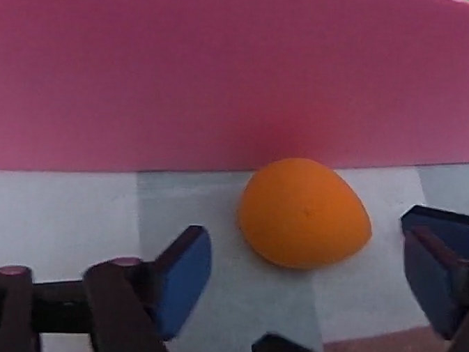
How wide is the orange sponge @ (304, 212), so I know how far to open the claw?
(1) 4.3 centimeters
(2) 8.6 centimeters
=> 1
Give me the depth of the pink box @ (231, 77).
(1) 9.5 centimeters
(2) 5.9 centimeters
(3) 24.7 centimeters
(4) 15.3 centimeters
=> 4
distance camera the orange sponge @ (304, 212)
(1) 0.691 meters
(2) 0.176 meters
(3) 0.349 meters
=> 2
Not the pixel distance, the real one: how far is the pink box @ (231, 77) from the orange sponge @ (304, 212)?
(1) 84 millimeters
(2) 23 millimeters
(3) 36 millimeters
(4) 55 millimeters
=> 4
